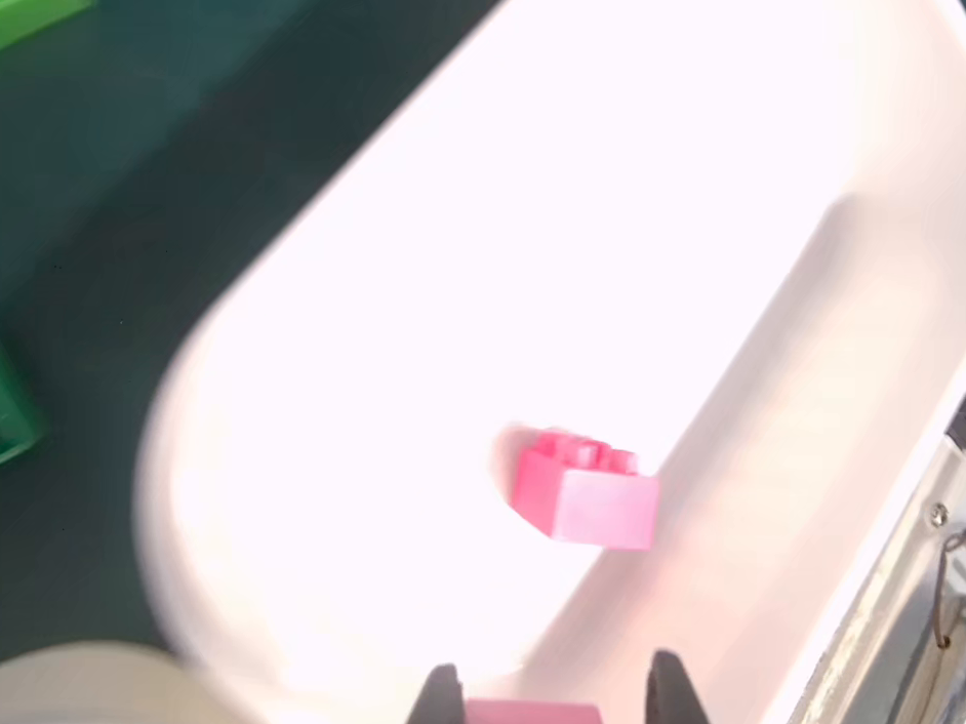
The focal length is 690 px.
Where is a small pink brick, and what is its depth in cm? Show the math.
Location: (584, 494)
Edges: (516, 477), (656, 505)
Apparent span = √((656 - 516)² + (505 - 477)²) = 143 px
Real span ≈ 4.2 cm
Distance = focal length · real span / apparent span = 690 · 4.2 / 143 = 20.3 cm
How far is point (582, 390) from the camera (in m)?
0.22
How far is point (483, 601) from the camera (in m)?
0.20
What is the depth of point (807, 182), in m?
0.26
